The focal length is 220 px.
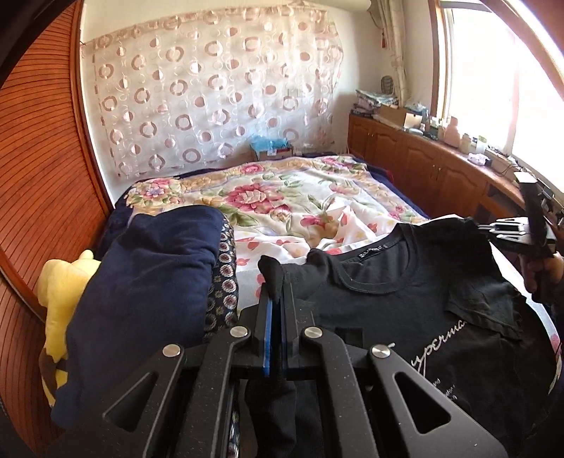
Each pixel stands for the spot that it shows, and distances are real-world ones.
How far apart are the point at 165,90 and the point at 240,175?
1.056 m

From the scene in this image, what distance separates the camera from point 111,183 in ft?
4.967

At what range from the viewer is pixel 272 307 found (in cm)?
10.1

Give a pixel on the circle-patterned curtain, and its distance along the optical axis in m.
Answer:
(212, 95), 1.396 m

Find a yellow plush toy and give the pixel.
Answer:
[62,299]

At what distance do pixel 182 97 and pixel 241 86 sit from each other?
0.475 m

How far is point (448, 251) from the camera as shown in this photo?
0.289 m

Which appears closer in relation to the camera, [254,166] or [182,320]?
[182,320]

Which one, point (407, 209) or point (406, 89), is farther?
point (406, 89)

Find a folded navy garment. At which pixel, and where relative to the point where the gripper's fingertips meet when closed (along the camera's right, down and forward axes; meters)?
(148, 282), offset (-0.109, 0.004, 0.030)

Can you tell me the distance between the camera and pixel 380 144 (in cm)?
155.9

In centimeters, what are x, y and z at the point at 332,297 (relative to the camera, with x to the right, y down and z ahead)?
(6.7, 7.2, 24.9)

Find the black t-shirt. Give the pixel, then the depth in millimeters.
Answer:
[405, 289], 248 millimeters

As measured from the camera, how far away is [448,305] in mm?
215

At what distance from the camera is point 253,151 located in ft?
5.631

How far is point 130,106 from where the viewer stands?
1201mm

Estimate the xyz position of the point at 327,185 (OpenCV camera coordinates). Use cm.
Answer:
(24.9, -25.1, 102.4)

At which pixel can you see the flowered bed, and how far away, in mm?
[282, 190], 982 mm

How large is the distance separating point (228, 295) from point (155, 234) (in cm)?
10.4

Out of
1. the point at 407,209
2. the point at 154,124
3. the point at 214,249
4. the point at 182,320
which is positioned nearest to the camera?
the point at 182,320

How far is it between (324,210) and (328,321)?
68.1 cm

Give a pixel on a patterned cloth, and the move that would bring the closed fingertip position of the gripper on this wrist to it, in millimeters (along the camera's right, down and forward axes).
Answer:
(222, 282), offset (-53, 10, 77)

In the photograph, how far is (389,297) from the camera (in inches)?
9.50
